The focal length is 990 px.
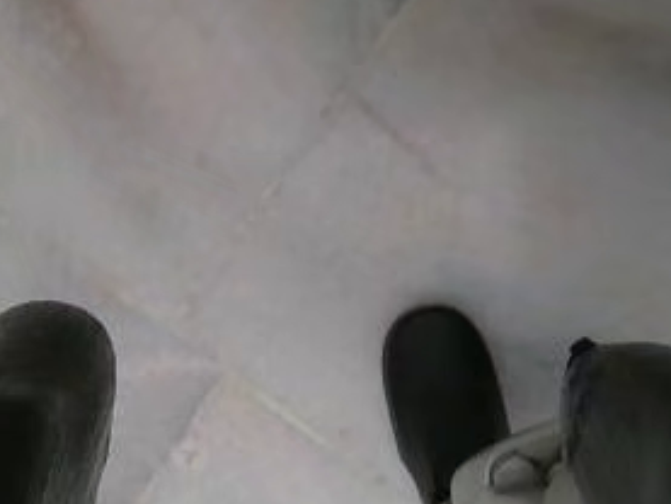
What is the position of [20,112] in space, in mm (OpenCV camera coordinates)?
(-211, -93, 642)

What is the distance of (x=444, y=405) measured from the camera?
607mm

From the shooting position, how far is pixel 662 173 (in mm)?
639

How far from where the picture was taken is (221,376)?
0.647 meters

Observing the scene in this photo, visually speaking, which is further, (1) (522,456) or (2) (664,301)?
(2) (664,301)

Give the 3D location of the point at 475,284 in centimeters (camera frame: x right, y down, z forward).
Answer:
(8.9, 2.1, 64.4)

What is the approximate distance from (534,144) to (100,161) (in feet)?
0.923

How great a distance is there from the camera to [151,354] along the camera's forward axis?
0.647 metres

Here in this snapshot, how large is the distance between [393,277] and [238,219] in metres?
0.108

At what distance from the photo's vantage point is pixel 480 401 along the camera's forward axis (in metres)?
0.613

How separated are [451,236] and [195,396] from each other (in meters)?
0.198

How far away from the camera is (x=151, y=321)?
2.119 ft

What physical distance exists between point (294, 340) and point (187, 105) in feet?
0.555

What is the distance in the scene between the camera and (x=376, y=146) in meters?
0.640

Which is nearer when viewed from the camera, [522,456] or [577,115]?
[522,456]

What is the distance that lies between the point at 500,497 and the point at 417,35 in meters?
0.337

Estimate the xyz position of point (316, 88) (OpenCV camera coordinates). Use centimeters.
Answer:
(-1.4, -10.6, 63.8)

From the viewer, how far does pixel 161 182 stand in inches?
25.28

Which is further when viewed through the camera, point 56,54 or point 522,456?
point 56,54

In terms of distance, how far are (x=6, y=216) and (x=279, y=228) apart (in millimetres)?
184

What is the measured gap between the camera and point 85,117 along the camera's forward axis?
2.103ft
